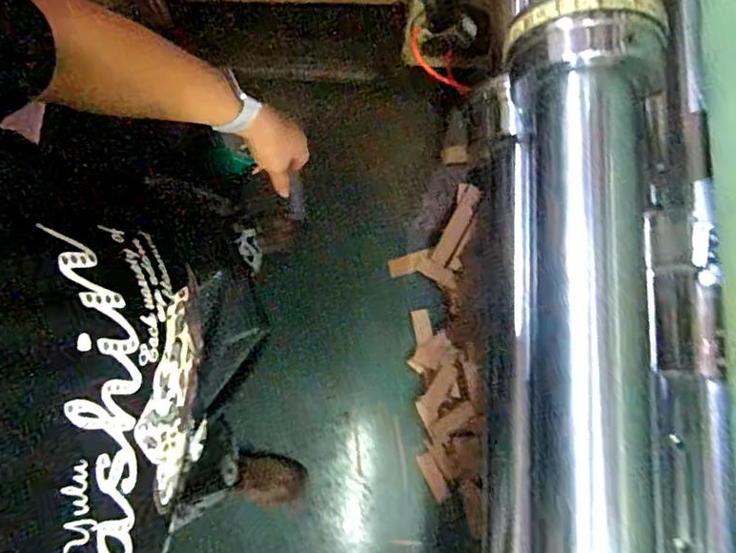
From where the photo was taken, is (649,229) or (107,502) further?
(649,229)

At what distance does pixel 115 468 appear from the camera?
0.866 feet

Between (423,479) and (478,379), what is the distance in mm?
271

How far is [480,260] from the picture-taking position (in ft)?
4.520

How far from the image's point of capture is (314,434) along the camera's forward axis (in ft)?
4.479

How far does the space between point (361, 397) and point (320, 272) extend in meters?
0.333

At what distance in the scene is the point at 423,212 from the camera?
1.405 metres

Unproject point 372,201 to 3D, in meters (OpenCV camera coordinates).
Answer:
(0.009, -0.195, 1.419)

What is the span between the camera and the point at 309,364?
55.62 inches

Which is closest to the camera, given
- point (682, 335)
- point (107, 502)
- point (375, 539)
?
point (107, 502)

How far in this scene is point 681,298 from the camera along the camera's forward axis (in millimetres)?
613

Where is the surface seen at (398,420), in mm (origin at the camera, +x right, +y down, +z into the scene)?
(72, 350, 1377)

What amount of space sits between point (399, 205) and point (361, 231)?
119 millimetres

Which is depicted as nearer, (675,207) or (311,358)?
(675,207)

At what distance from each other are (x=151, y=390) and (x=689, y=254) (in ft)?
1.874

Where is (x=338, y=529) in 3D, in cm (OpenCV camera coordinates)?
(-7.1, 58.7, 132.3)

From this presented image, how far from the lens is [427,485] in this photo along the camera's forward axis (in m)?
1.352

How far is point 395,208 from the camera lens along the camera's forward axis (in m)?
1.415

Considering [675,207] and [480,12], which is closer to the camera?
[675,207]

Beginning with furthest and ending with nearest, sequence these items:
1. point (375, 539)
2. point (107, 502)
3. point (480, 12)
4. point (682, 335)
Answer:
point (375, 539), point (480, 12), point (682, 335), point (107, 502)

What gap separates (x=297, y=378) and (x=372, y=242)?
0.398 m

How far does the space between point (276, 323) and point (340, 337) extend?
170mm

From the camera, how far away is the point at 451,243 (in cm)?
139.5
